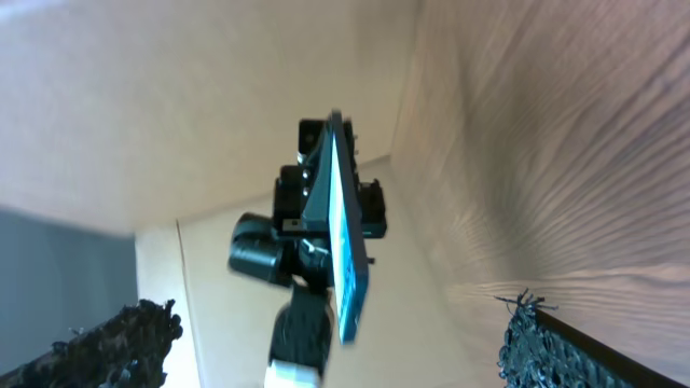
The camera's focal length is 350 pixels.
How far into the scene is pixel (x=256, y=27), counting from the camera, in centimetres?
About 42.2cm.
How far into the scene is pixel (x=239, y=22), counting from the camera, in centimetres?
About 40.6cm.
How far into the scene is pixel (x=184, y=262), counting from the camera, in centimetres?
About 97.2cm.
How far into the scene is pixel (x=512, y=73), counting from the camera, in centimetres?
About 32.2cm.
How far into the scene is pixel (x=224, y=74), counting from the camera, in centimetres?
About 48.8cm.
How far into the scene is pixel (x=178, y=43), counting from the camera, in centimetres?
About 41.5cm.
